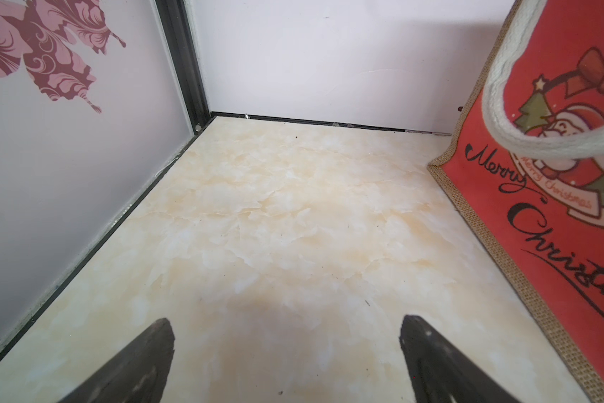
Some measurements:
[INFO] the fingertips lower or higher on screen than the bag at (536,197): lower
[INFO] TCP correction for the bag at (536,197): right 19.7 cm, up 0.5 cm
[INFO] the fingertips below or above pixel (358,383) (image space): above
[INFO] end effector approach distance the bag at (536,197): 10.4 cm
